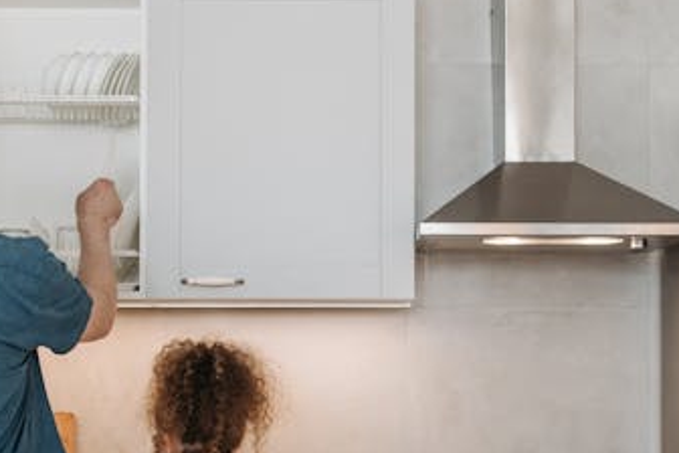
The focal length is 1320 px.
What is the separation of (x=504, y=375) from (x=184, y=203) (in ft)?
3.01

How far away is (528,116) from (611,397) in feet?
2.42

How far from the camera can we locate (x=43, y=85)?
10.3 ft

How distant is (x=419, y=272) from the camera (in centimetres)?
327

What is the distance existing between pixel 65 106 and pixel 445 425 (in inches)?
46.7

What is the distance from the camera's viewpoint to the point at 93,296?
90.8 inches

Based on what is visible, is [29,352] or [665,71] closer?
[29,352]

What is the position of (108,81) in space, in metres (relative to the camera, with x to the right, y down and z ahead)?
(-0.53, -0.33, 3.07)

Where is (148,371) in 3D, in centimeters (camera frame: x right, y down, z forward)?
(-47, 36, 325)

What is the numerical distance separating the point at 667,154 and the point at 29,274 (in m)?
1.84

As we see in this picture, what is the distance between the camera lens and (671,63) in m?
3.31

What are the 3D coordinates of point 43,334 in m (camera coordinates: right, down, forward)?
(-0.46, 0.17, 2.05)

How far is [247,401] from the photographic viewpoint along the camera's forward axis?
2.55 metres

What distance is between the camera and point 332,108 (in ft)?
9.71

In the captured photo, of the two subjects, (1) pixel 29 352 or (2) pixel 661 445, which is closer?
(1) pixel 29 352

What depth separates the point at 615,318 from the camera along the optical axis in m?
3.26

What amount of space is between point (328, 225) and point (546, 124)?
1.89 ft

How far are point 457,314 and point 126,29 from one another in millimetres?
1075

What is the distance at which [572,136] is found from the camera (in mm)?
3075

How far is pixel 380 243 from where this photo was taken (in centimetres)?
293
